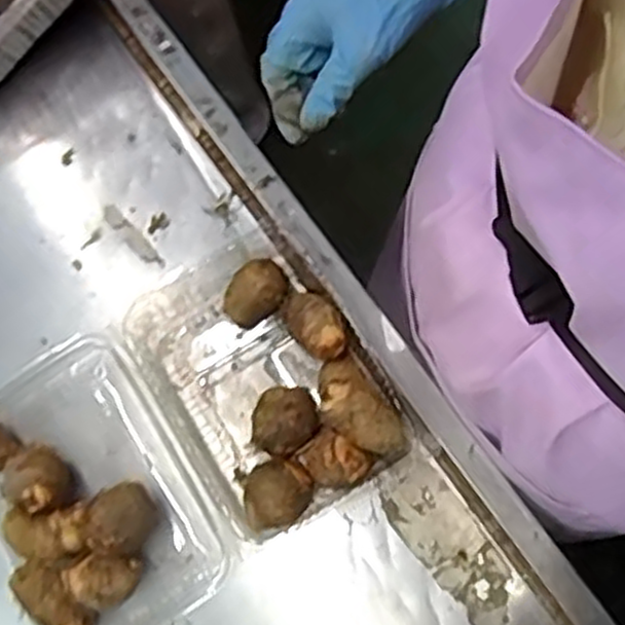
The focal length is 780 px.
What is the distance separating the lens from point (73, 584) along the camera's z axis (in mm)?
429

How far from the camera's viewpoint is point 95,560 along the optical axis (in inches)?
17.16

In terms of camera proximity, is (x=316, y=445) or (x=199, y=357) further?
(x=199, y=357)

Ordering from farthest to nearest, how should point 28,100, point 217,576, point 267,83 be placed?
point 28,100
point 267,83
point 217,576

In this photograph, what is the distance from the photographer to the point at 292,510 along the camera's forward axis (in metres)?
0.452

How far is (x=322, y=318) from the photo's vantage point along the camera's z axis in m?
0.476

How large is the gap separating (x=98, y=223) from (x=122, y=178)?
0.035 m

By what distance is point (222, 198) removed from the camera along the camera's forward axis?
1.744 ft

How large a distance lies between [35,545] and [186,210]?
234 millimetres

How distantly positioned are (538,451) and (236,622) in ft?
0.691

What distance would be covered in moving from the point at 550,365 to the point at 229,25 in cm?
80.8

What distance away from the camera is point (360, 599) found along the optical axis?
472 mm

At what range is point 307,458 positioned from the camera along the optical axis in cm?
45.8

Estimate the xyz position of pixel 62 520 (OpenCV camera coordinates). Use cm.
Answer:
(-14.6, 12.1, 44.7)

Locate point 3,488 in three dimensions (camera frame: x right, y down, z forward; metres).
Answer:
(-0.181, 0.103, 0.451)

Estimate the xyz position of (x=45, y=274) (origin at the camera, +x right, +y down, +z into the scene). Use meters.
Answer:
(-0.179, -0.025, 0.525)

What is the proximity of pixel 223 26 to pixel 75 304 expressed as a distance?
63.6cm

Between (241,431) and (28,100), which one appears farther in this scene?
(28,100)

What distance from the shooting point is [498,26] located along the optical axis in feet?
1.023

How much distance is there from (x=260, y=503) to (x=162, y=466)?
6.8 cm

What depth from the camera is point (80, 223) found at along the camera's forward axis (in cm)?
53.0

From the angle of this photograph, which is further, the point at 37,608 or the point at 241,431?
the point at 241,431

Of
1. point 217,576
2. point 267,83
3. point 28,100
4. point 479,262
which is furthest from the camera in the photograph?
point 28,100
